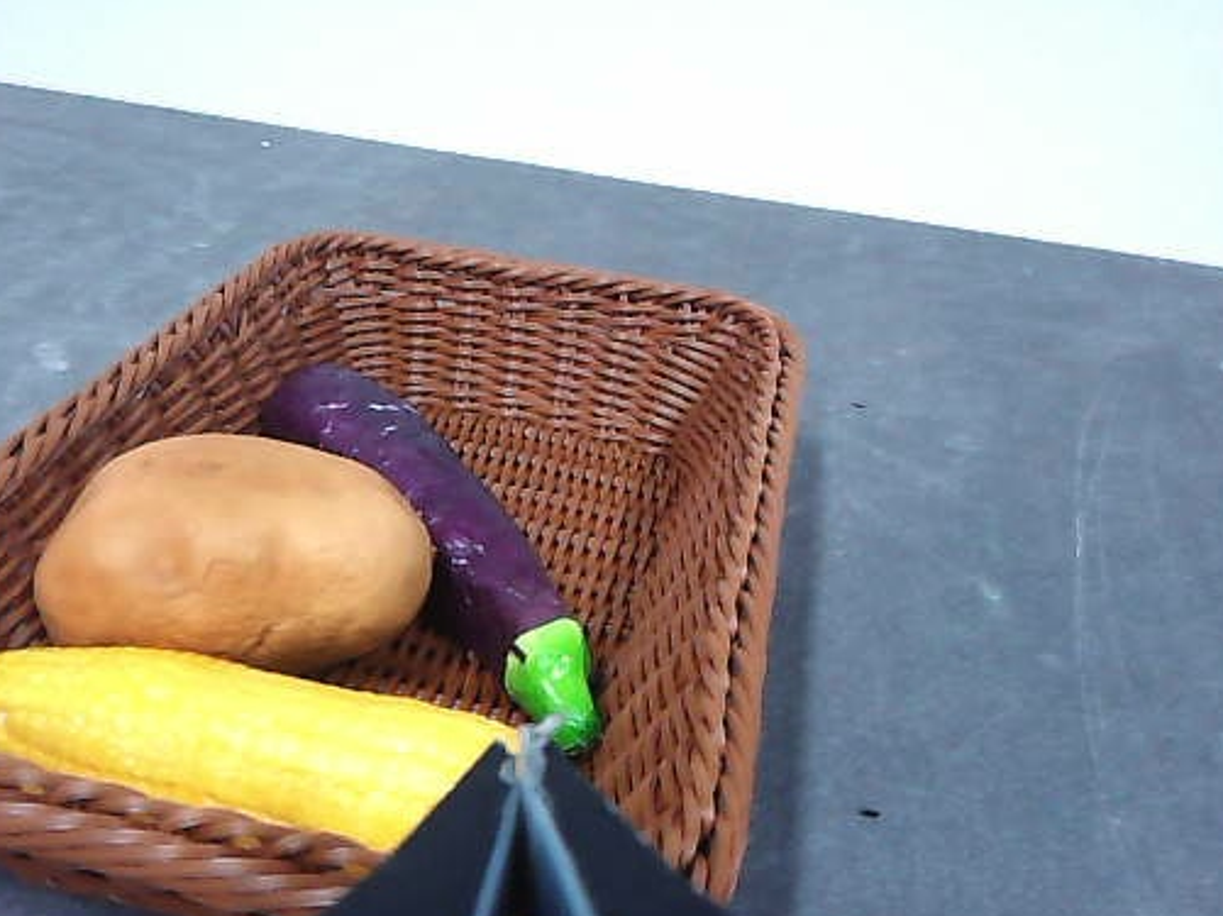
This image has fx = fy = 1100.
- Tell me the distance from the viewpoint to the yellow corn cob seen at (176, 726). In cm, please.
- About 22.4 cm
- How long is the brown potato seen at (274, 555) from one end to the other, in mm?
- About 86 mm
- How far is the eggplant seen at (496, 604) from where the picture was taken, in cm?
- About 28.3 cm
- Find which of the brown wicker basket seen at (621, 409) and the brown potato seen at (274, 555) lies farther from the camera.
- The brown wicker basket
